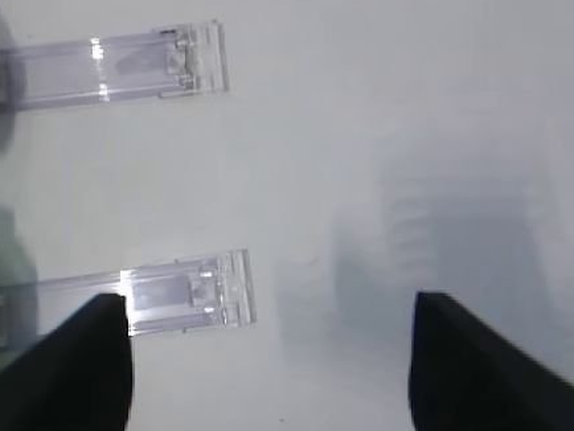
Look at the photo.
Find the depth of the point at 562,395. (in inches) 3
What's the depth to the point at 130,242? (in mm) 343
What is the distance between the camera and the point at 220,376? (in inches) 13
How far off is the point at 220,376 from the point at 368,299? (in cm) 9
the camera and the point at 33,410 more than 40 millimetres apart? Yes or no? yes
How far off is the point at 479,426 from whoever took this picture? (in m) 0.09
